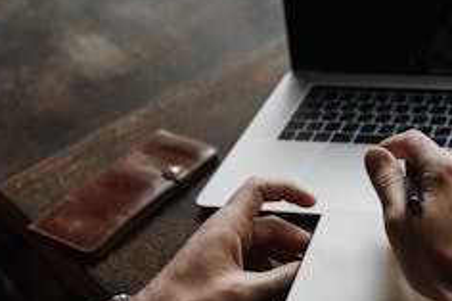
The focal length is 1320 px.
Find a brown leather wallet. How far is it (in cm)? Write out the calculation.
Location: (125, 192)
Endpoints: (48, 238), (203, 142)
Size in the image = sqrt((203 - 48)^2 + (238 - 142)^2) = 182 px
True size: about 16.1 cm
Distance = focal length * true size / size in the image = 1320 * 16.1 / 182 = 116.8 cm
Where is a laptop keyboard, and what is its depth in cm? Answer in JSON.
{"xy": [429, 117], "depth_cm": 119.7}
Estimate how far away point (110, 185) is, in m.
1.18
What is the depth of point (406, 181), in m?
1.04
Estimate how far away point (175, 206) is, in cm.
117.6
